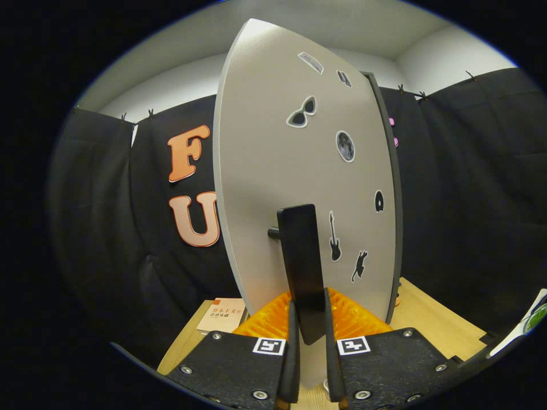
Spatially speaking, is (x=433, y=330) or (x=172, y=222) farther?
(x=172, y=222)

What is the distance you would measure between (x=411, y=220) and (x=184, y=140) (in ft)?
4.200

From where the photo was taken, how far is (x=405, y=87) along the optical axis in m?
0.722

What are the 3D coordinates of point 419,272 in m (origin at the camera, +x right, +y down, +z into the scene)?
(0.803, 0.443, 0.751)

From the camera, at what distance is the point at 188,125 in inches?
34.08

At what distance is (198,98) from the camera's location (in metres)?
0.864

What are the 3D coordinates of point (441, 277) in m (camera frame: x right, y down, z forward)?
(0.940, 0.483, 0.668)

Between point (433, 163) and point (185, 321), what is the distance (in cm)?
185.9

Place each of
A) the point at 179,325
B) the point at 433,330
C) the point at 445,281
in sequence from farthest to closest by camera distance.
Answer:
the point at 179,325, the point at 445,281, the point at 433,330

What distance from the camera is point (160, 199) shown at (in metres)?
0.908

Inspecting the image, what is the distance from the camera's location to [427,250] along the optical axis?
737 millimetres

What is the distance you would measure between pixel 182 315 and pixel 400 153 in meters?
1.675

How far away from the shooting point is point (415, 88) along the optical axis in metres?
0.708

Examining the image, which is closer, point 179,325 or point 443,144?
point 443,144

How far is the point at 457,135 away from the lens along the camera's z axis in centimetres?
53.3

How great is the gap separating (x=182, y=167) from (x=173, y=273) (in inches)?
26.67

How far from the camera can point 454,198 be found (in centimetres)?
62.2
